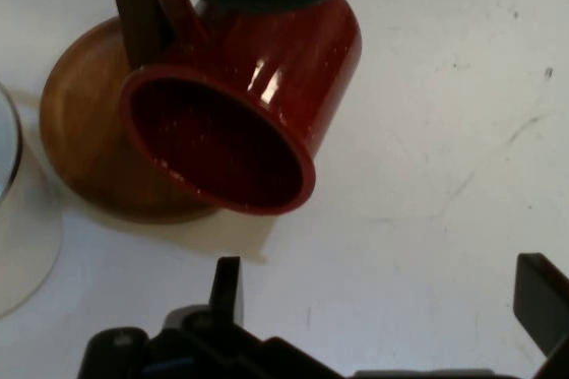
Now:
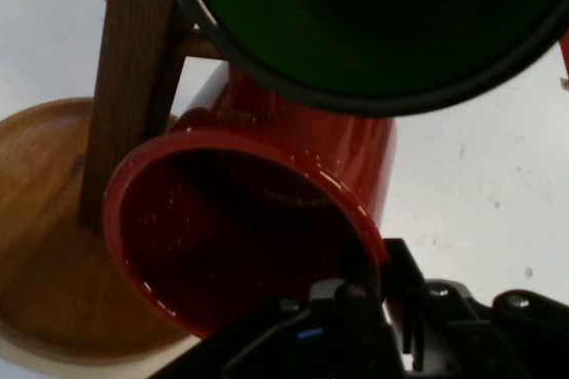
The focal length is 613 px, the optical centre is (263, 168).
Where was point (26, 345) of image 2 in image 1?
[129, 217]
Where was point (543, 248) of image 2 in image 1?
[563, 46]
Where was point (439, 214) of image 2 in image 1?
[457, 39]
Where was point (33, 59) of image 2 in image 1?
out of view
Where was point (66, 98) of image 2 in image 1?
[109, 17]
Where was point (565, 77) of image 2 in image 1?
out of view
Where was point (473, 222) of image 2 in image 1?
[492, 37]
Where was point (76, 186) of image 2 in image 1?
hidden
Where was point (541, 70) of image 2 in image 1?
out of view
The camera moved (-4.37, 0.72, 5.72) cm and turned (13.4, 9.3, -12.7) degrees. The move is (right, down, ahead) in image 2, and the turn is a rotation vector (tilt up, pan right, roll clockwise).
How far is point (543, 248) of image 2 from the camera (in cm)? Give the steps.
In image 1: (563, 46)
Lens distortion: small
Corrected for the turn = (563, 46) rotated by (-13.4, -9.3, 12.7) degrees = (449, 247)
Parallax in x = 449 - 543 = -94 px
Pixels from centre = 449 - 263 = 186 px
Depth = (focal length × move right - pixels from centre × move ahead) / parallax = (613 × (-4.37) - 186 × 5.72) / (-94) = (-2678.81 - 1063.92) / (-94) = -3742.73 / (-94) = 39.8 cm
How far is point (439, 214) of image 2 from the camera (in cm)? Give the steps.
In image 1: (457, 39)
Lens distortion: small
Corrected for the turn = (457, 39) rotated by (-13.4, -9.3, 12.7) degrees = (357, 218)
Parallax in x = 357 - 439 = -82 px
Pixels from centre = 357 - 263 = 94 px
Depth = (focal length × move right - pixels from centre × move ahead) / parallax = (613 × (-4.37) - 94 × 5.72) / (-82) = (-2678.81 - 537.68) / (-82) = -3216.49 / (-82) = 39.2 cm
